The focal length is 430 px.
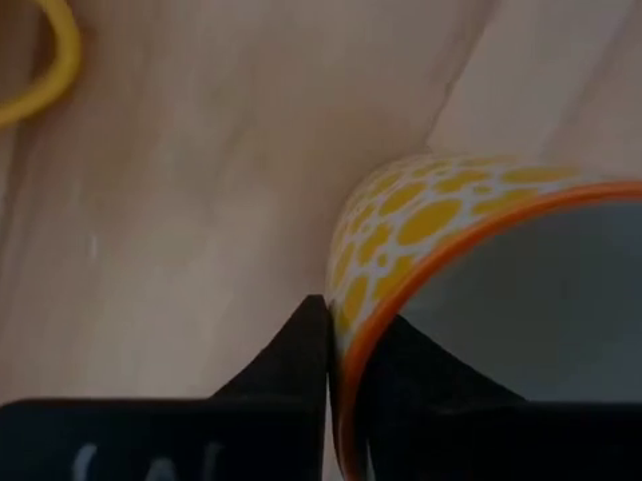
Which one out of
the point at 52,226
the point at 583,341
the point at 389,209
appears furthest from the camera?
the point at 52,226

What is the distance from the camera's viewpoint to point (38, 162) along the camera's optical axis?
151mm

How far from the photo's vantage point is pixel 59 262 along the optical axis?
16.6 centimetres

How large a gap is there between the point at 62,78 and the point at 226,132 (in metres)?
0.054

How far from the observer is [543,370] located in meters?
0.141

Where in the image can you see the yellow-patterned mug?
(503, 281)

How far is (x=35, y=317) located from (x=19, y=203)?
0.049 metres

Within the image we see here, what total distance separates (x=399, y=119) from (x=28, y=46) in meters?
0.130

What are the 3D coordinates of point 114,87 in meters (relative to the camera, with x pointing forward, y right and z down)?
(0.146, -0.071, -0.053)

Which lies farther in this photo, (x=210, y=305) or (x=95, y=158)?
(x=210, y=305)

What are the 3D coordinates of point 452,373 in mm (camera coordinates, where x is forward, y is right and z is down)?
(68, 20, 21)

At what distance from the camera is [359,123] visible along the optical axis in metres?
0.165

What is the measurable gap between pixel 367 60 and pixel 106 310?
0.144 metres

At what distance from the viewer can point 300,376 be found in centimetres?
6.5

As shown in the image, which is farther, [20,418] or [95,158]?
[95,158]

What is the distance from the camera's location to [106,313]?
0.178 metres

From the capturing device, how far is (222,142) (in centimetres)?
15.9

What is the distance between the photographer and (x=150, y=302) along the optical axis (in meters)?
0.179
